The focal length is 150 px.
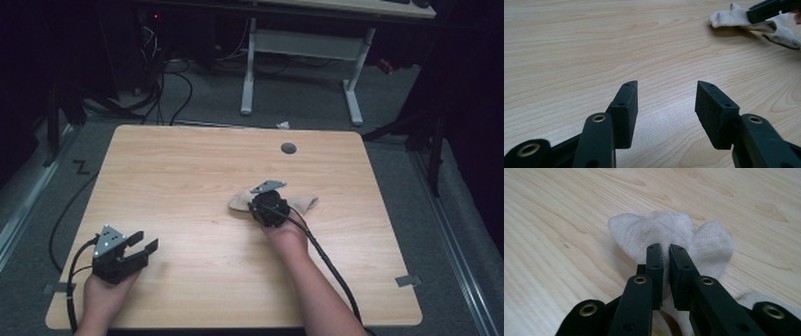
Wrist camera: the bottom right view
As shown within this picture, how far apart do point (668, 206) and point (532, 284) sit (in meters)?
0.151

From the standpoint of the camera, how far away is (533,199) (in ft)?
0.553

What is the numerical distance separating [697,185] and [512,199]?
0.216 m

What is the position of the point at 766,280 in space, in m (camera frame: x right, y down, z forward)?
(0.107, 0.027, 0.141)

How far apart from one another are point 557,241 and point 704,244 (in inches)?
5.30

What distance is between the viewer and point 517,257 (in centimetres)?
13.7

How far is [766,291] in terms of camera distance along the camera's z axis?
0.136 metres

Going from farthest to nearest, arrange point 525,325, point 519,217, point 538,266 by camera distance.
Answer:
point 519,217 → point 538,266 → point 525,325

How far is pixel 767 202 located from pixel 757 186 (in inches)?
1.09

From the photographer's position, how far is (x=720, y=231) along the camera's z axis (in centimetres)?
10.9

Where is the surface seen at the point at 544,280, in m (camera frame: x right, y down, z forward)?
(-0.093, 0.024, 0.130)

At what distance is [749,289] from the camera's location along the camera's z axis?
0.136 meters

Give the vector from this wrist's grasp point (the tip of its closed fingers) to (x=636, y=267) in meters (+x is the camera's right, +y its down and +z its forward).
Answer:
(-0.023, 0.008, 0.027)

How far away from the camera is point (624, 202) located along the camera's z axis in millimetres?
174

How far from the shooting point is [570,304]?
0.401 ft

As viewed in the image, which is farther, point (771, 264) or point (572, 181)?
point (572, 181)

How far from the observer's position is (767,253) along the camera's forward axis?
0.155 meters

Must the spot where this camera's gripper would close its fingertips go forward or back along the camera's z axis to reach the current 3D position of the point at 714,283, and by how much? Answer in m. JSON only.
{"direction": "back", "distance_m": 0.049}

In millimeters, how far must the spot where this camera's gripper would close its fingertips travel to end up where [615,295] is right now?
52

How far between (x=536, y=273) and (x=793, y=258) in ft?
0.809

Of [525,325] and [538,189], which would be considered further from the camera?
[538,189]

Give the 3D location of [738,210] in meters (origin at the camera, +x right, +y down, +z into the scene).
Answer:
(0.103, -0.049, 0.179)

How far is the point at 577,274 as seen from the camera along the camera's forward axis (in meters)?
0.133

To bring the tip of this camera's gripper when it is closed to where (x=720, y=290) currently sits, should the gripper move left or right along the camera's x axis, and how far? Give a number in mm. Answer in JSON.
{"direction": "right", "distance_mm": 18}

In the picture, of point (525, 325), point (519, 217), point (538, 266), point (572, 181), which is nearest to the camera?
point (525, 325)

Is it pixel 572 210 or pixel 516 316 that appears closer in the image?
pixel 516 316

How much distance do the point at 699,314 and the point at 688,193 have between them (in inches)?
6.25
